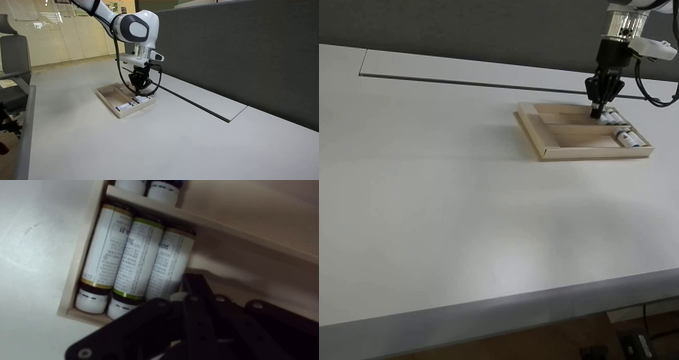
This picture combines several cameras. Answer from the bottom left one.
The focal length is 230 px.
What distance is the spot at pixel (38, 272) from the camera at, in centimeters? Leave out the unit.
17.1

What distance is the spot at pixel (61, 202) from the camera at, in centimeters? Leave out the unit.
16.8

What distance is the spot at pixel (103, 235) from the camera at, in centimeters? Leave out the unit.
14.7

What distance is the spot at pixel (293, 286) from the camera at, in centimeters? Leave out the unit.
19.3

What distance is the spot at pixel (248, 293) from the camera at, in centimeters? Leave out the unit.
18.9

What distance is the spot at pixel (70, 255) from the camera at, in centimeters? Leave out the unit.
17.2

